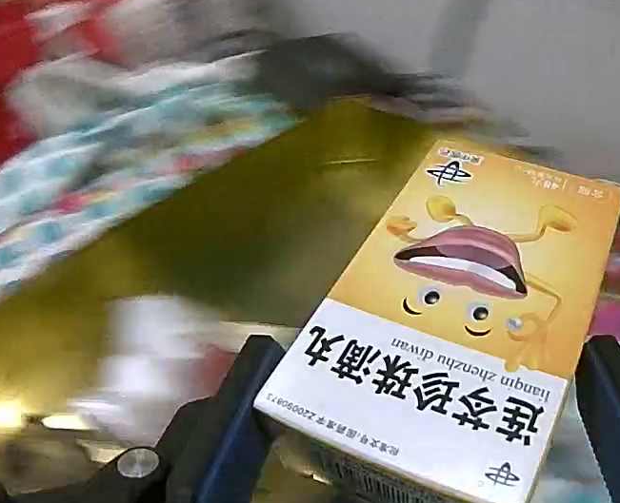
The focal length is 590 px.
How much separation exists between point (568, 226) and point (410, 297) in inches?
1.58

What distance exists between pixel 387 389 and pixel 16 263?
296 mm

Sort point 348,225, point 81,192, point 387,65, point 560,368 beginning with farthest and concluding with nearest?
point 387,65, point 81,192, point 348,225, point 560,368

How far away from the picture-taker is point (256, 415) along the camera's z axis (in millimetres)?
101

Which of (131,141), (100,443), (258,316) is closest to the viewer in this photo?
(100,443)

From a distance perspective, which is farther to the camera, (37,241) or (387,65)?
(387,65)

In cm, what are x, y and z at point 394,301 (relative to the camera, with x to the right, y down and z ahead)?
(1.6, 0.9, 10.9)

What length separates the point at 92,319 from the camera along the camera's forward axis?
0.885 ft

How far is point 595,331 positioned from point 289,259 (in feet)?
0.538

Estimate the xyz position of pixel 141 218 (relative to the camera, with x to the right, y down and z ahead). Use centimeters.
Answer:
(-8.0, -1.4, 26.9)

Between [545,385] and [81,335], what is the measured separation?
0.230 m

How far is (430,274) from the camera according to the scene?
112 mm

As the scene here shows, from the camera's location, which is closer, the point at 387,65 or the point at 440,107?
the point at 440,107

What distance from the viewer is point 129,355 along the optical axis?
222mm

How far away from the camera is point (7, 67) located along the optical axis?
0.430 m

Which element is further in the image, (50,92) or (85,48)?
(85,48)

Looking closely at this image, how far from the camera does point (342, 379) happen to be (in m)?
0.100

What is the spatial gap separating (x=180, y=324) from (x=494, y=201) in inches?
5.87

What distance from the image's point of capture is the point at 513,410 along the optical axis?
0.306ft

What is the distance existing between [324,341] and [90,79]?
41.9 centimetres

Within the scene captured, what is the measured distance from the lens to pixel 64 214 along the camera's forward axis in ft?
1.182

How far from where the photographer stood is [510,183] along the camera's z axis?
0.421 feet

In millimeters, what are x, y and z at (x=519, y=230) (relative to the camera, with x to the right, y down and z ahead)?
(44, -4, 118)
